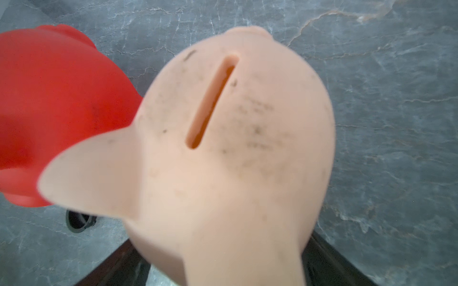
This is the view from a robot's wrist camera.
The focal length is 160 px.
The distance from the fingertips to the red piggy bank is 0.128 m.
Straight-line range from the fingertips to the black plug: 0.172 m.
